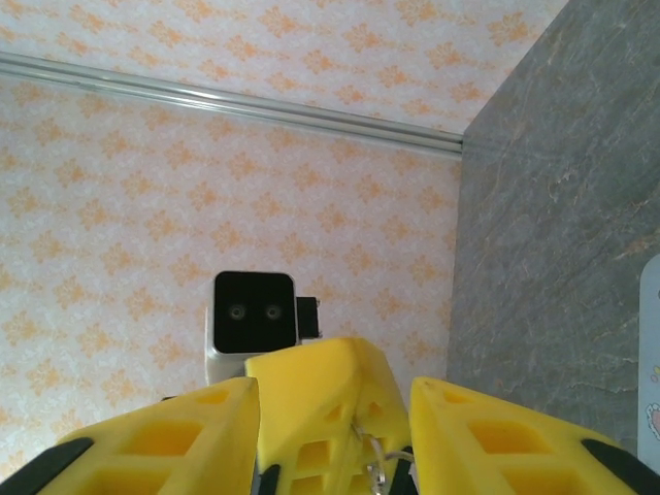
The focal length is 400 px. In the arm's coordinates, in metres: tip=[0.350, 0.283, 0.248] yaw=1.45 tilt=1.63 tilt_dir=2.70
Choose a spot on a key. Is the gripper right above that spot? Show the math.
Key: at (380, 476)
Spot straight below the gripper: right of the picture
Offset right in the picture ≈ -0.035 m
Offset up in the picture ≈ 0.023 m
Picture right, in the arm's axes = (cos(yaw), sin(yaw)) = (cos(1.45), sin(1.45)) = (0.121, 0.993)
Picture up, in the arm's axes = (-sin(yaw), cos(yaw)) = (-0.993, 0.121)
Move = offset right × picture right + offset up × picture up = -0.035 × (0.121, 0.993) + 0.023 × (-0.993, 0.121) = (-0.027, -0.032) m
New position = tip + move = (0.350, 0.283) + (-0.027, -0.032) = (0.323, 0.251) m
Distance to move = √((-0.027)² + (-0.032)²) = 0.042 m
Lined up (within 0.02 m)? 0.042 ≥ 0.02, so no
